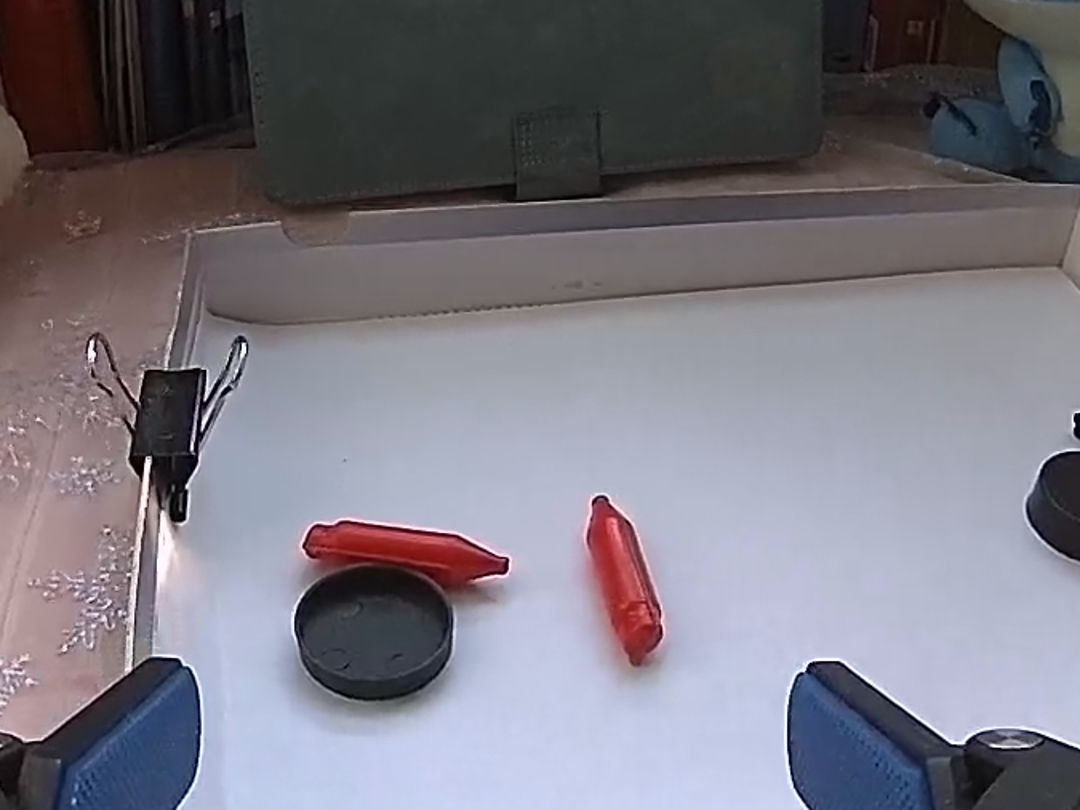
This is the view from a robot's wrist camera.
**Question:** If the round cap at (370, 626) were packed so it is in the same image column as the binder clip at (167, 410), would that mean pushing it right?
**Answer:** no

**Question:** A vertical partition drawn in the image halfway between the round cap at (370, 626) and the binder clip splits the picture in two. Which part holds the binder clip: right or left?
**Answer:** left

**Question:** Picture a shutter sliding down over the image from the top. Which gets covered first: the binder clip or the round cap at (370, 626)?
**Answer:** the binder clip

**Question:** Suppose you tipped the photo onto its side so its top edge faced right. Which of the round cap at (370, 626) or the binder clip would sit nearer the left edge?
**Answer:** the round cap

